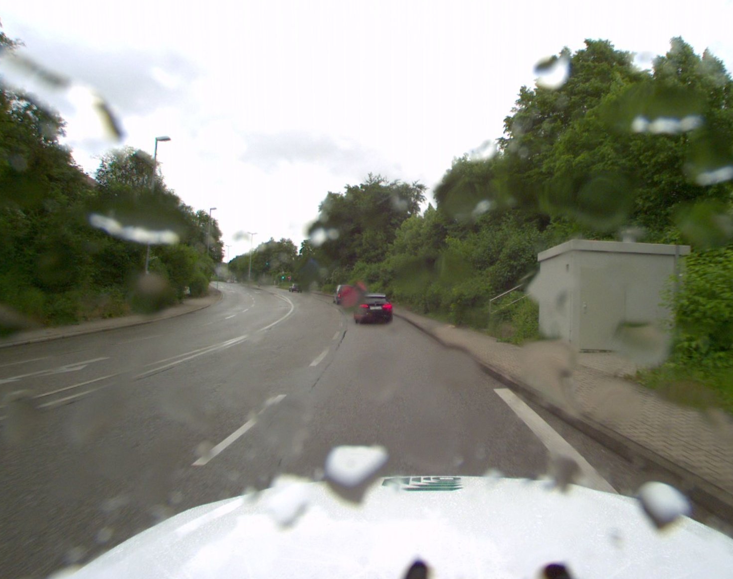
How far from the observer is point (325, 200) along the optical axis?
3112 inches

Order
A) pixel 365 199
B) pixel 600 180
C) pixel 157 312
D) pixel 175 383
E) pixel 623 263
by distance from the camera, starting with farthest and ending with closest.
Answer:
pixel 365 199
pixel 157 312
pixel 600 180
pixel 623 263
pixel 175 383

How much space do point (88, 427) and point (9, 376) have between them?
581 cm

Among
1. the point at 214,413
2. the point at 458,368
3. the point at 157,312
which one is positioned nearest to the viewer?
the point at 214,413

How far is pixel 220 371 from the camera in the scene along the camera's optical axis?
10.2m

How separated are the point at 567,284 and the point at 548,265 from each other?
152 cm

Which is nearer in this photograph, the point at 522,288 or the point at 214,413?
the point at 214,413

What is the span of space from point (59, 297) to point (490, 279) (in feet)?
60.1

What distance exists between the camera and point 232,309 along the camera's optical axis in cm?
3671

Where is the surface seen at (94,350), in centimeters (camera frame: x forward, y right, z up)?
(1487, -777, -175)

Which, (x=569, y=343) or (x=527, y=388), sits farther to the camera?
(x=569, y=343)

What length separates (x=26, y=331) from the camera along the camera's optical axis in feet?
64.3

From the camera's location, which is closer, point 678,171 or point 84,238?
point 678,171

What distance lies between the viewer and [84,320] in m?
23.3

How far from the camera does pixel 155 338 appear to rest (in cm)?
1784

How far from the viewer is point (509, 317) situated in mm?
15757

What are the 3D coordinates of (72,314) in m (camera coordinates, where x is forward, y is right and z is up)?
(22.29, -12.51, -1.10)

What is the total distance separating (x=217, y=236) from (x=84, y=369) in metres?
54.8

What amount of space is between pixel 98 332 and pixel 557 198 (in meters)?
20.4

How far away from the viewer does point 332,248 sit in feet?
255

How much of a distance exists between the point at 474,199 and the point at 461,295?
17.2 meters

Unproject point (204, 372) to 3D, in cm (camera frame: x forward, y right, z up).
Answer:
(1008, -319, -166)

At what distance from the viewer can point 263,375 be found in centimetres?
940
